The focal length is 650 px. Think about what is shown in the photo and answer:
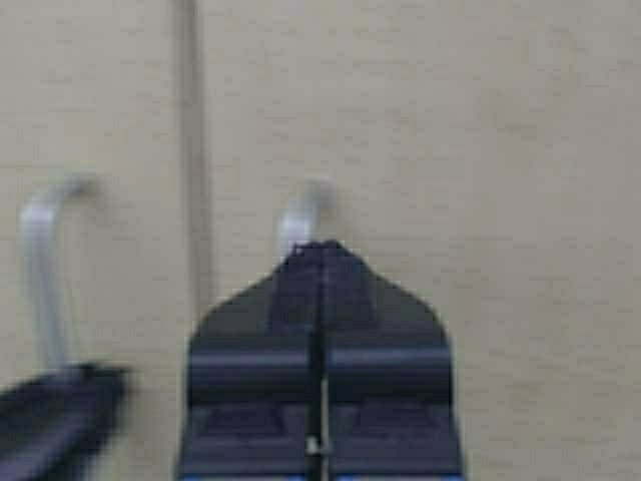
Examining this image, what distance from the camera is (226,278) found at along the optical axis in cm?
20.3

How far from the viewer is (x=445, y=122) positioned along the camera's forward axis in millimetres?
189

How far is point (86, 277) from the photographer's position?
20.9 cm

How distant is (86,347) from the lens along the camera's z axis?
21.7cm
